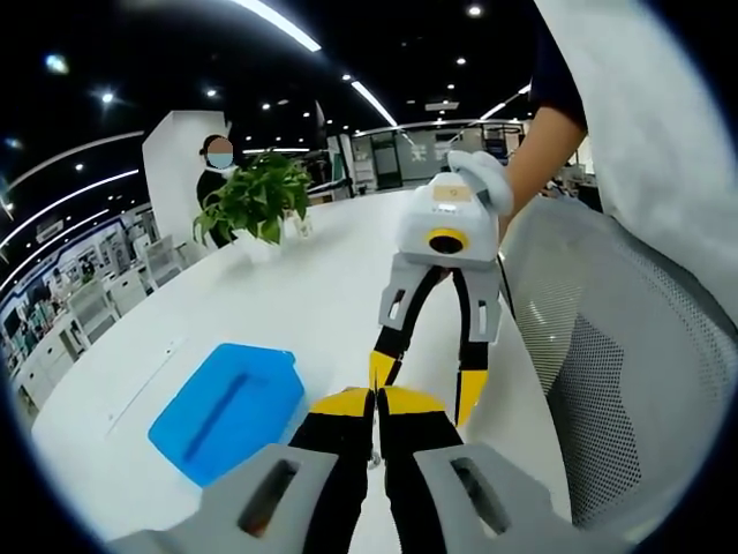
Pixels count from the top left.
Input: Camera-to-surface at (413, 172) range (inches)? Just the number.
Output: 204.5
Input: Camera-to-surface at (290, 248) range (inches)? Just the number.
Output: 31.3
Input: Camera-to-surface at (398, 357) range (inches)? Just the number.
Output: 7.3
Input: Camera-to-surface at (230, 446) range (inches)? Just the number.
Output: 6.7
